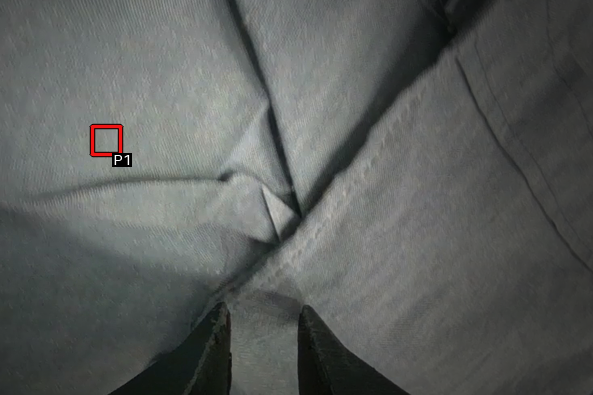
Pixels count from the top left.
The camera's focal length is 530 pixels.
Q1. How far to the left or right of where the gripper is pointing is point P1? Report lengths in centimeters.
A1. 3.2 centimeters left

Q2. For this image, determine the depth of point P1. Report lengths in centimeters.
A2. 10.7 centimeters

